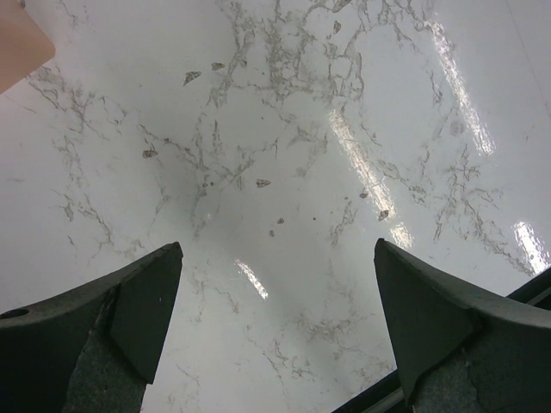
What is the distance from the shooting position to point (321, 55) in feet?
0.815

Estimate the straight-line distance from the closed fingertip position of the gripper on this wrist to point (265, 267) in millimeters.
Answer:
129

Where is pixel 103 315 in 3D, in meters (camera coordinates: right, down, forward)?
(-0.044, 0.027, 0.084)

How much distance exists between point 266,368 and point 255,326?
0.043m

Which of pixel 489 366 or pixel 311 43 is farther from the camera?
pixel 311 43

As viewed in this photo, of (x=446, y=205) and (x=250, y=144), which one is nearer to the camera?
(x=250, y=144)

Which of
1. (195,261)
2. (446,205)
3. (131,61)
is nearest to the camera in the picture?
(131,61)

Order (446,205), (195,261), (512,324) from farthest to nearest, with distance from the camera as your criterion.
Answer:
(446,205) > (195,261) > (512,324)

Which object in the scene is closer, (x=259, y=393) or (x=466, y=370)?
(x=466, y=370)

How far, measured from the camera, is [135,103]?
236 mm

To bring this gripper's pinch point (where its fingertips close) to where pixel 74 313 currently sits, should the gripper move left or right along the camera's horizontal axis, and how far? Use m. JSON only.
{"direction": "left", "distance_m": 0.044}

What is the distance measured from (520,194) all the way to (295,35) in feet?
0.779

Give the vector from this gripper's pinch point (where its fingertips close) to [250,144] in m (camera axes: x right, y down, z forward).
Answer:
(-0.020, -0.066, 0.104)

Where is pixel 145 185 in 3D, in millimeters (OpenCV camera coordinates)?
(-99, -16, 248)

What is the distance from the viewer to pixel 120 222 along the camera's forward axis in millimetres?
251

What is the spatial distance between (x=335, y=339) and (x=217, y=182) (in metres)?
0.171

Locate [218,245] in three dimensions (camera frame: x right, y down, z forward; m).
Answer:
(-0.049, 0.030, 0.265)

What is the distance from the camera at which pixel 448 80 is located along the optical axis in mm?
266

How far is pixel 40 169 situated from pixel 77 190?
2.8 centimetres

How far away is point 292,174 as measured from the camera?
263mm

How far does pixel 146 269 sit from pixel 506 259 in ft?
1.053

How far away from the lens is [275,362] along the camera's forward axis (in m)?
0.293

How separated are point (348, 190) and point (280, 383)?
0.591ft

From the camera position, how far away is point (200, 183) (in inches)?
10.00

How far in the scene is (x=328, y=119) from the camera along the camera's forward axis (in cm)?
25.8

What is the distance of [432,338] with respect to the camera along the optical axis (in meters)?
0.093

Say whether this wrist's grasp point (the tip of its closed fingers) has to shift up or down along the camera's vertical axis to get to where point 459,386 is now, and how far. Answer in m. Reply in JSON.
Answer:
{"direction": "down", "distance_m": 0.024}
